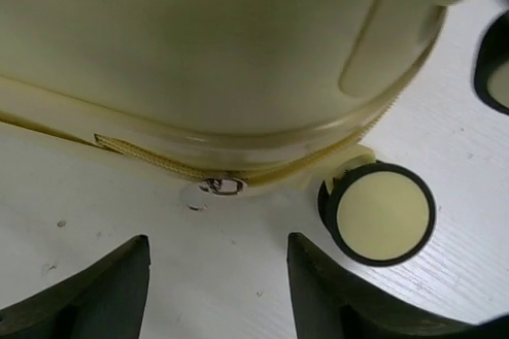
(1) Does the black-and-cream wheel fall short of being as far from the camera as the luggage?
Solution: no
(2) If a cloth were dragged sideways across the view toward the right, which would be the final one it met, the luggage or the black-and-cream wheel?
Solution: the black-and-cream wheel
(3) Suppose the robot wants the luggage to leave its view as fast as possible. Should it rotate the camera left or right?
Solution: right
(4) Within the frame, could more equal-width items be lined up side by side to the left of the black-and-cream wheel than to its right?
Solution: yes
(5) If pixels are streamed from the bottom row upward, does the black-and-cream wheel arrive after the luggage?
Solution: no
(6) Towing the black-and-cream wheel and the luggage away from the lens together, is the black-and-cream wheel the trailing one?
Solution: no
